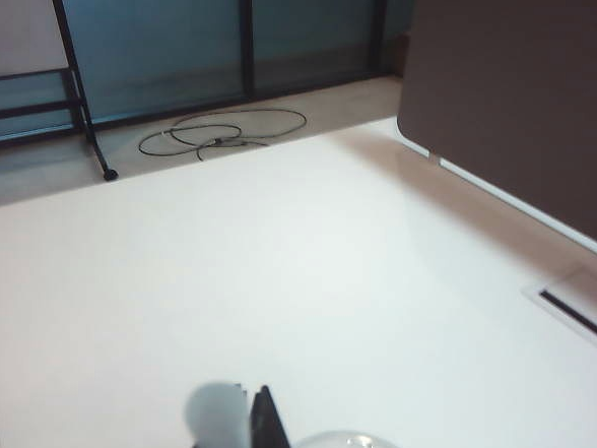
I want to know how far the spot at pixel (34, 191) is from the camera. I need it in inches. Approximately 79.9 in.
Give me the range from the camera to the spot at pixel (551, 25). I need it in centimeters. Approximately 57.8 cm.
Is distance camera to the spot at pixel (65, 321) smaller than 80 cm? Yep.
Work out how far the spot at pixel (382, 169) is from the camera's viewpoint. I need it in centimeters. Approximately 81.5 cm.
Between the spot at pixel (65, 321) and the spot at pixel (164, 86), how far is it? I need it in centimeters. Approximately 234.9 cm.
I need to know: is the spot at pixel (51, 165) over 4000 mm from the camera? Nope.
